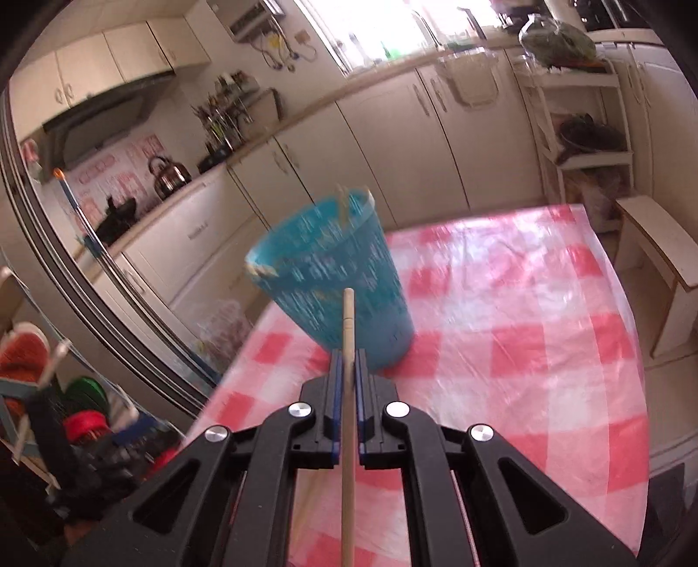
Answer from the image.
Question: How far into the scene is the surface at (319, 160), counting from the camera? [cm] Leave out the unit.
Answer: 116.4

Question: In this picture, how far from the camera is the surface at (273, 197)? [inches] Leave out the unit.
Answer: 55.2

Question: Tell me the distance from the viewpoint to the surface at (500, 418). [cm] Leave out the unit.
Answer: 17.6

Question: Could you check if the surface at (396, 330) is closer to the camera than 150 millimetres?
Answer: No

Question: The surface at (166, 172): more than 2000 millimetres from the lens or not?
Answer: No

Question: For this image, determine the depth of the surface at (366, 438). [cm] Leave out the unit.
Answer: 7.2

